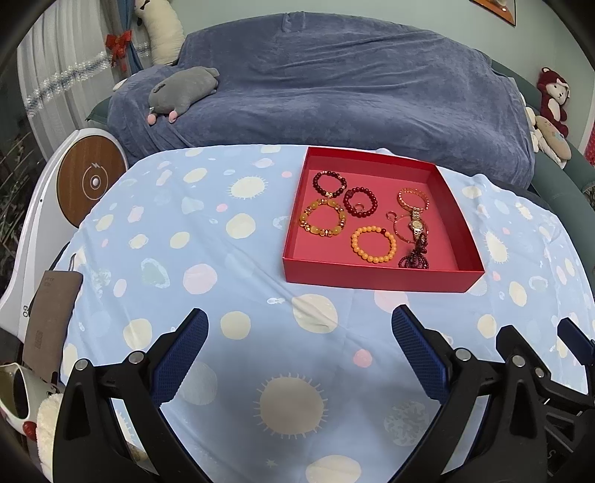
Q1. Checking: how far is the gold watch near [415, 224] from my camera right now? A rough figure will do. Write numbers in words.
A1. Thirty-one centimetres.

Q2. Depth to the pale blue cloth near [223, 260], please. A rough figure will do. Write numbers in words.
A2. Twenty-nine centimetres.

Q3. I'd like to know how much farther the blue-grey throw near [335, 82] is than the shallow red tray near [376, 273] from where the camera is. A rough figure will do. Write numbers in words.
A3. Seventy-three centimetres.

